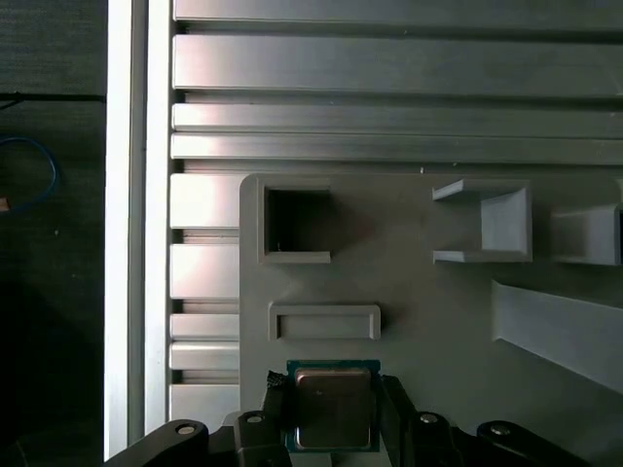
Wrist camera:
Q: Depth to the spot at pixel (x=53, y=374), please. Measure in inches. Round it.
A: 41 in
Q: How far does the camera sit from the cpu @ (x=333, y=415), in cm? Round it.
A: 14 cm
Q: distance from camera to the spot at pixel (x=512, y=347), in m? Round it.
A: 0.22 m
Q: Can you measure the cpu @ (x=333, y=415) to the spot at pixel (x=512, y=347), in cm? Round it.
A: 13 cm
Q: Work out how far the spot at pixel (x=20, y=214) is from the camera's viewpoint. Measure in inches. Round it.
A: 42 in
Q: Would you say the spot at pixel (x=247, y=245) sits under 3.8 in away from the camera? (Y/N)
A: N
